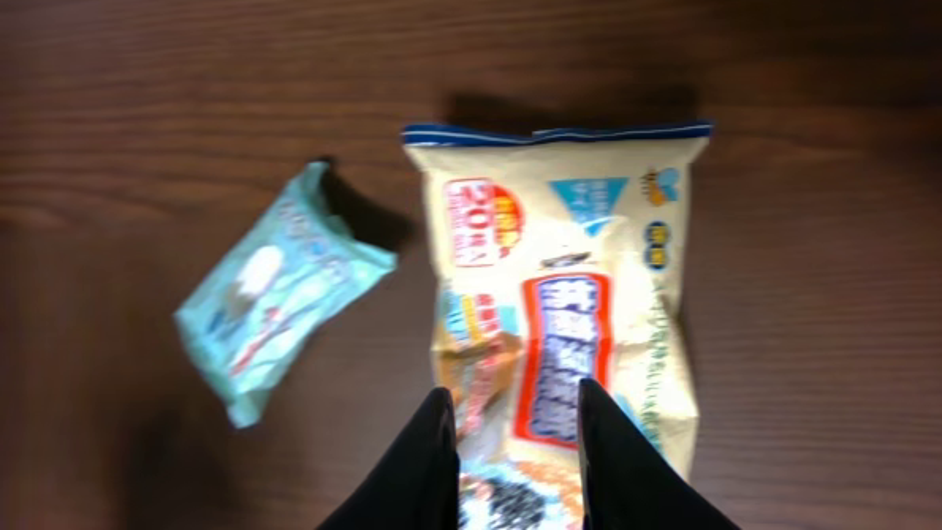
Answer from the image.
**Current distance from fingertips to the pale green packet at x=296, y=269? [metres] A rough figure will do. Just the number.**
0.19

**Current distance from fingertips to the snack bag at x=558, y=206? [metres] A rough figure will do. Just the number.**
0.13

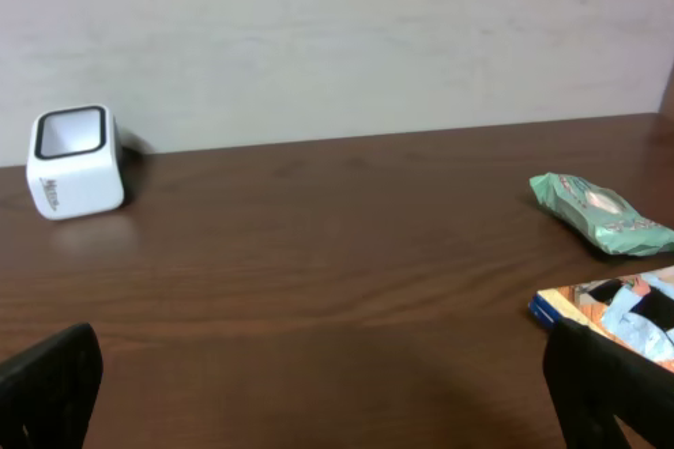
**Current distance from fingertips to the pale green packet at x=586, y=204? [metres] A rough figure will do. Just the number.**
0.39

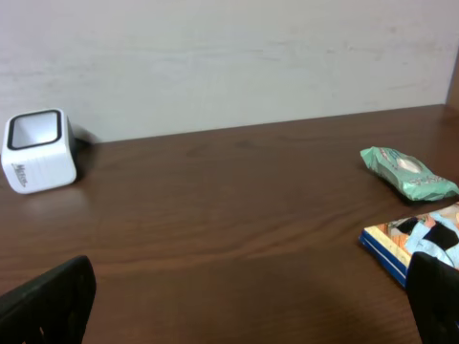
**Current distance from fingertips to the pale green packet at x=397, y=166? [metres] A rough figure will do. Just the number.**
0.37

